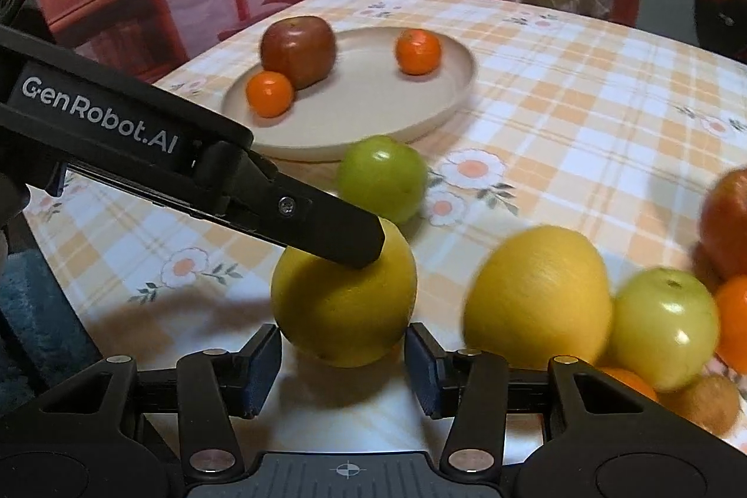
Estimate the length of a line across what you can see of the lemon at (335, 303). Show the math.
True size ≈ 5.3 cm
Opposite edges: (276, 322), (416, 278)
Size in pixels = √((416 − 276)² + (322 − 278)²) = 147 px
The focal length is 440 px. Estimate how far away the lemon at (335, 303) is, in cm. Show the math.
Distance from the camera = focal length × true size / size in pixels = 440 × 5.3 / 147 = 15.9 cm
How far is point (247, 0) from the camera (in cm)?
66.6
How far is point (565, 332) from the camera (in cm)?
12.1
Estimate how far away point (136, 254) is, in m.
0.261
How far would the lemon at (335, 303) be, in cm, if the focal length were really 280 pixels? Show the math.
Distance from the camera = focal length × true size / size in pixels = 280 × 5.3 / 147 = 10.1 cm
